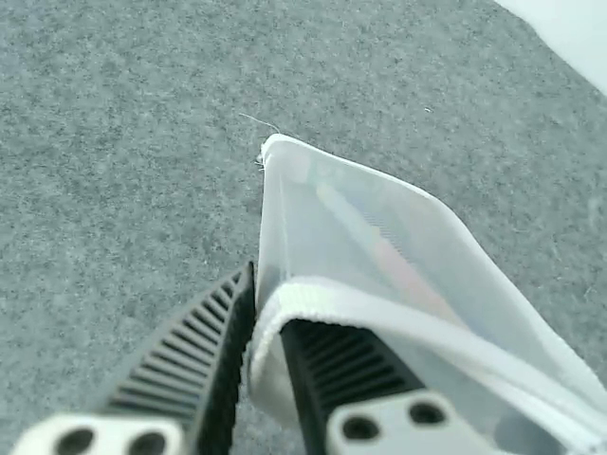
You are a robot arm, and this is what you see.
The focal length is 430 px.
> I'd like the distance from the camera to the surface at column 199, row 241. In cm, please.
27.3 centimetres
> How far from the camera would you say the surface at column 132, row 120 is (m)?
0.283 metres
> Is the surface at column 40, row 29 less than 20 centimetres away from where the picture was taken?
nope
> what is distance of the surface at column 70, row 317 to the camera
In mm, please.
238 millimetres
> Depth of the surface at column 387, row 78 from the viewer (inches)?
13.8 inches
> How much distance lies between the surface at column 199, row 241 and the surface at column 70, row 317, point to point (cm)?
8.3 centimetres
